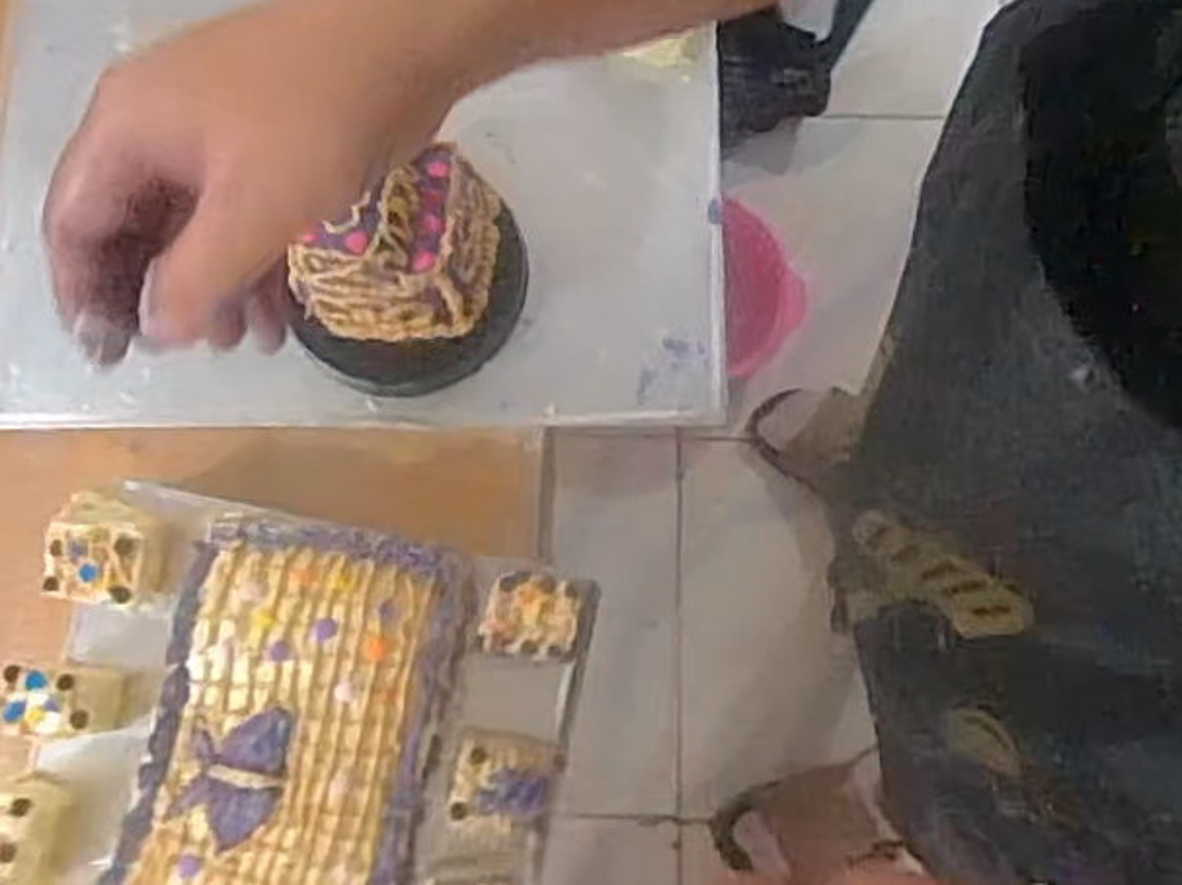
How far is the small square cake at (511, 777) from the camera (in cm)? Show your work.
Opposite edges: (450, 777), (558, 777)
Real span ≈ 4.0 cm
Span in the image = 558 - 450 = 108 px
Focal length ≈ 1150 px
Depth = focal length × real span / span in the image = 1150 × 4.0 / 108 = 42.6 cm
